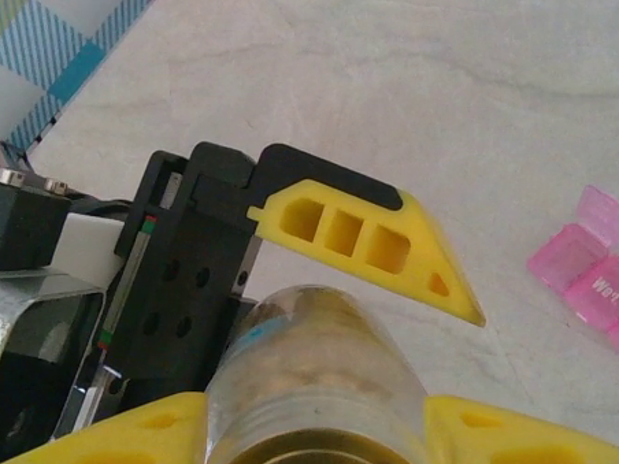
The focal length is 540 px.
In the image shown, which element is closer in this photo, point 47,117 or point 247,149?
point 247,149

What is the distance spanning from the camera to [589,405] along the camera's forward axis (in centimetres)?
31.8

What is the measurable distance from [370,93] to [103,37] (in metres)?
0.408

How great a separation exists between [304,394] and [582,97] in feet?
1.167

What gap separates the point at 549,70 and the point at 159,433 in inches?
15.20

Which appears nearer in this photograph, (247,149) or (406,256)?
(406,256)

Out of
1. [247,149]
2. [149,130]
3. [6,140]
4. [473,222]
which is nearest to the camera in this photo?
[473,222]

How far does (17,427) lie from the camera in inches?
4.37

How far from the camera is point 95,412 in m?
0.152

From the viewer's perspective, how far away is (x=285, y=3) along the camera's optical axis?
1.662 ft

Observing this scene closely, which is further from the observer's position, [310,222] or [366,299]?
[366,299]

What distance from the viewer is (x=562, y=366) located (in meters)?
0.329

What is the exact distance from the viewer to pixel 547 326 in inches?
13.30

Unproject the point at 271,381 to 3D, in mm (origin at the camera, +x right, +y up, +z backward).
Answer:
(-6, -25, -91)

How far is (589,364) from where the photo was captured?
0.323 m

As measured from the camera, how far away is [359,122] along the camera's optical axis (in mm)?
435

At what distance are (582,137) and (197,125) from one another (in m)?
0.325

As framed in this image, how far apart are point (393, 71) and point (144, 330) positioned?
1.130 ft

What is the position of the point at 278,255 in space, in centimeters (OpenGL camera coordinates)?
(-2.5, -1.8, -43.2)

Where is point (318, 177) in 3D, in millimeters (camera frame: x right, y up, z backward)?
(2, 15, -143)

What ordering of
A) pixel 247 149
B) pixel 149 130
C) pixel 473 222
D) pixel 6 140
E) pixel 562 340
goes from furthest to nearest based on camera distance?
pixel 6 140, pixel 149 130, pixel 247 149, pixel 473 222, pixel 562 340

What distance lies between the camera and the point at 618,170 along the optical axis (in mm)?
346

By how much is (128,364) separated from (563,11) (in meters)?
0.387
